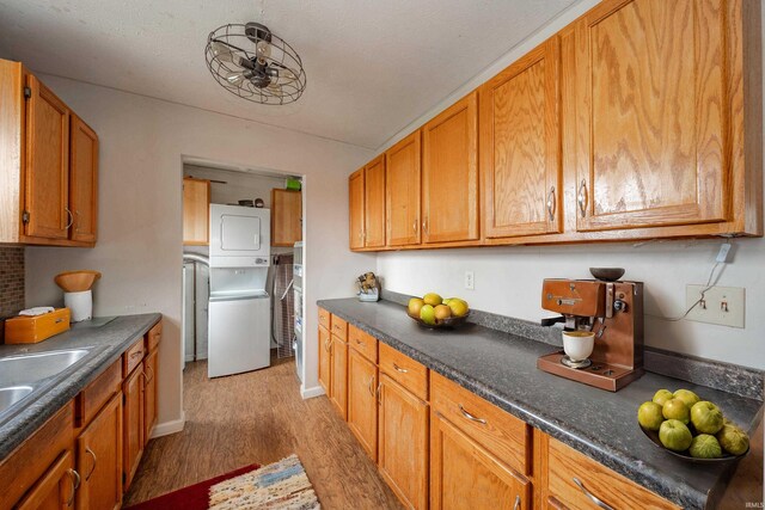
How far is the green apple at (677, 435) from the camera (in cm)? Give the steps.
Edge pixels: (658, 435), (692, 435)
Actual span ≈ 7.0 cm
Span in the image = 692 − 658 = 34 px
Focal length ≈ 290 px
Distance = focal length × actual span / span in the image = 290 × 7.0 / 34 = 59.7 cm
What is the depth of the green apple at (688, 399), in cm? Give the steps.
Edge pixels: (676, 390), (695, 403)
Actual span ≈ 5.4 cm
Span in the image = √((695 − 676)² + (403 − 390)²) = 23 px
Distance = focal length × actual span / span in the image = 290 × 5.4 / 23 = 68.1 cm
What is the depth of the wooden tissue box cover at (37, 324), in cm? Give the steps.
Edge pixels: (4, 332), (70, 321)
Actual span ≈ 32.6 cm
Span in the image = √((70 − 4)² + (332 − 321)²) = 67 px
Distance = focal length × actual span / span in the image = 290 × 32.6 / 67 = 141.1 cm
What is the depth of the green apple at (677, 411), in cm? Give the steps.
Edge pixels: (661, 411), (690, 411)
Actual span ≈ 6.2 cm
Span in the image = 690 − 661 = 29 px
Distance = focal length × actual span / span in the image = 290 × 6.2 / 29 = 62.0 cm
